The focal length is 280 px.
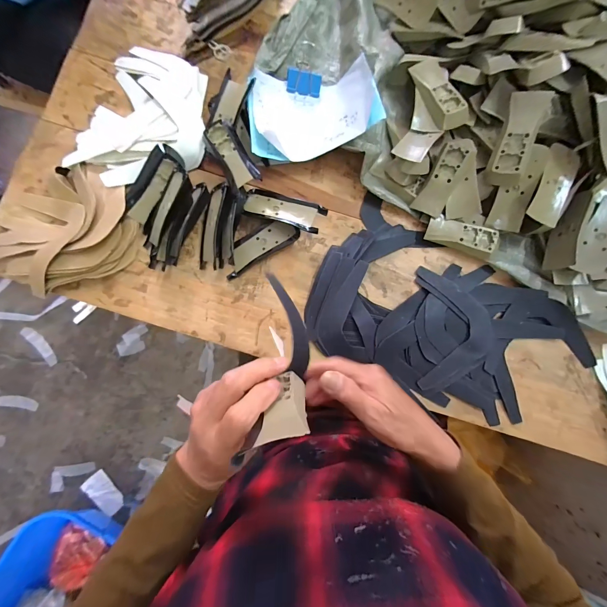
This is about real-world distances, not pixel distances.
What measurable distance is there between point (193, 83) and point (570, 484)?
1.329 meters

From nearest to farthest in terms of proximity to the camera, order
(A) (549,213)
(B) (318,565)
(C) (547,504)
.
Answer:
1. (B) (318,565)
2. (A) (549,213)
3. (C) (547,504)

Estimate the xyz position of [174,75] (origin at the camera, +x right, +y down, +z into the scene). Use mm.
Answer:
(-179, -315, 388)

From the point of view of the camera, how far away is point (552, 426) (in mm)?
402

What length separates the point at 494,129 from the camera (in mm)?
394

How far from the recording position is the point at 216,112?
0.396 m

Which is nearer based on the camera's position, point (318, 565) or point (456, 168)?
point (318, 565)

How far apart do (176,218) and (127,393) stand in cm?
91.1

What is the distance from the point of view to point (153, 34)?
0.434 meters

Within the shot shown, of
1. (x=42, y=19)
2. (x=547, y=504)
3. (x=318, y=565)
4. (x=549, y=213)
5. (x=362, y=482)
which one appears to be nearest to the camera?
(x=318, y=565)

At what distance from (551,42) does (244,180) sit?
42.1 cm

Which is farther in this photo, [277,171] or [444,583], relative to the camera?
[277,171]

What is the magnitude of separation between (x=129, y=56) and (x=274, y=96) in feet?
0.761

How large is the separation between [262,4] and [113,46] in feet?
0.786

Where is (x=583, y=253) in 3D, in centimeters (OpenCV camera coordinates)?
(36.8, -6.6, 36.9)

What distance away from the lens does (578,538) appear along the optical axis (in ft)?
2.616

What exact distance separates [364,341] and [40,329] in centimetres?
126.4

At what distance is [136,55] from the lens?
422 millimetres

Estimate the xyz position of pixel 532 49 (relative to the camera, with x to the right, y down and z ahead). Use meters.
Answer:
(0.297, -0.330, 0.365)

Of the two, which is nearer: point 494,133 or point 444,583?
point 444,583

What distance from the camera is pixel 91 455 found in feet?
3.299

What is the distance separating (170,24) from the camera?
0.438 meters

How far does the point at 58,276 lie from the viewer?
14.04 inches
